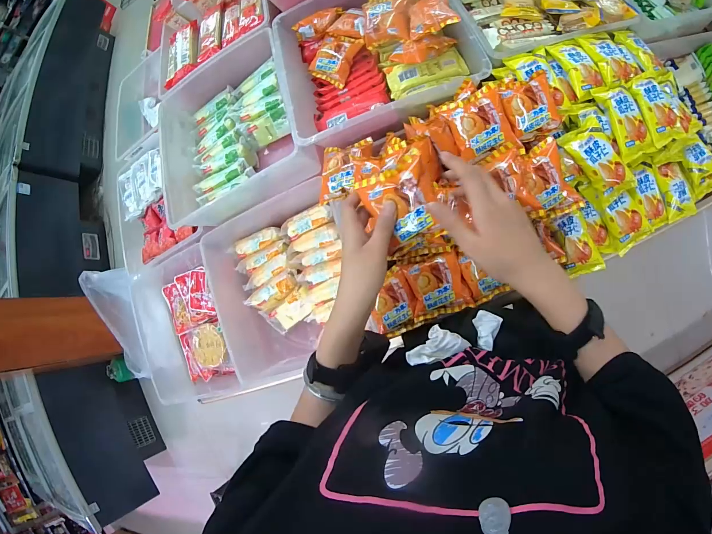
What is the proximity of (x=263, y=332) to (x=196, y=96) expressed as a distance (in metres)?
0.55

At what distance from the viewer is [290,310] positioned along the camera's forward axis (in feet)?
2.32

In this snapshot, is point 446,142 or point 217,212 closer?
point 446,142

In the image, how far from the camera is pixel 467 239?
30.3 cm

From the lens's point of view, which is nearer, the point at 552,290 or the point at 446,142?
the point at 552,290

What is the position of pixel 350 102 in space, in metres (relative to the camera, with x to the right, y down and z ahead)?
(-0.016, -0.274, 0.551)

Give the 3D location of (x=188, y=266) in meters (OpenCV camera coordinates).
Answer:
(-0.406, 0.004, 0.783)

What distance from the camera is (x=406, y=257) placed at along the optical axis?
0.49 meters

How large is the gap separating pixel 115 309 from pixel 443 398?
1116 mm

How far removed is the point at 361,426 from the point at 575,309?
21.9 cm

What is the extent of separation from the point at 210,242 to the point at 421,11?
563 millimetres

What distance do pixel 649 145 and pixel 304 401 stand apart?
1.795 feet

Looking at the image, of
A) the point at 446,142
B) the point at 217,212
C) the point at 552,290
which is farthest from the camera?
the point at 217,212

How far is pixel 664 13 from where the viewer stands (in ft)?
1.14

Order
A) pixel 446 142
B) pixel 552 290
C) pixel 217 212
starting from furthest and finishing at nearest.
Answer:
pixel 217 212 → pixel 446 142 → pixel 552 290

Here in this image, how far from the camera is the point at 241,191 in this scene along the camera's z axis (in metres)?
0.62

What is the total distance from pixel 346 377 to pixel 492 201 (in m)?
0.23

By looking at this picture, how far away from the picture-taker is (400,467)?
0.646 ft

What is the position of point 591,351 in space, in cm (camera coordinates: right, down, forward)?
(21.8, 8.5, 27.4)

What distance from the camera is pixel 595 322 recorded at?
261 millimetres

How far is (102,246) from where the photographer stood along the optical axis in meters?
2.13

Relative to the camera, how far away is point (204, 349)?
0.76 m
